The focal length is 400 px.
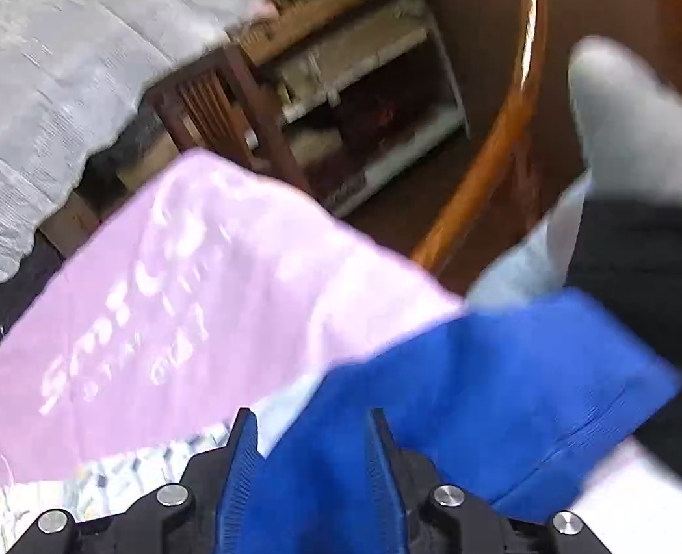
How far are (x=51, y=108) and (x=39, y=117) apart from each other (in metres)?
0.036

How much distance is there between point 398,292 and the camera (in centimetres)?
20.3

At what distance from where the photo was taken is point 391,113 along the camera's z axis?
1.351 metres

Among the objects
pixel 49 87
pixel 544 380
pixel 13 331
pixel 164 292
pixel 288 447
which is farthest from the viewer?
pixel 49 87

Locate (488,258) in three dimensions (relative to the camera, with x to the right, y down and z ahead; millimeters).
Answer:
(181, -26, 470)

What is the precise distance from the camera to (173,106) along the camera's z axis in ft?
2.728

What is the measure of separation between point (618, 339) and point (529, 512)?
70 millimetres

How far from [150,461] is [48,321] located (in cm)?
33.8

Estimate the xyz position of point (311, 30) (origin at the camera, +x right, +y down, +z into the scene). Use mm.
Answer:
(-65, -681, 945)

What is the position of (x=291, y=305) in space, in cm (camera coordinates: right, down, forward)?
(-2.8, 1.6, 22.3)

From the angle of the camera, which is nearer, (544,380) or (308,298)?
(544,380)

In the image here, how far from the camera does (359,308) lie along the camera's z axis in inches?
7.93

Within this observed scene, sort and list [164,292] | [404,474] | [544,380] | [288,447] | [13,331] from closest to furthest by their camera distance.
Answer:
[404,474], [544,380], [288,447], [164,292], [13,331]

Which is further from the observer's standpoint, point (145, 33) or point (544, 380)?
point (145, 33)

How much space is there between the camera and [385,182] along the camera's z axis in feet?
4.832

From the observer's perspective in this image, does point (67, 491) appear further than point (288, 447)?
Yes

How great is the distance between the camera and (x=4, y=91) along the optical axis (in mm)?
632

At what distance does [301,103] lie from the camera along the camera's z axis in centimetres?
107.3

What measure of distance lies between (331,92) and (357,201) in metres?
0.440

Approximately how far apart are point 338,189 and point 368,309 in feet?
3.975

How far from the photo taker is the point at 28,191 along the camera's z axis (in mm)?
771

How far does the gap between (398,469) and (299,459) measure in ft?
0.228

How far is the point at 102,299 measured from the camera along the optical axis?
0.361 meters
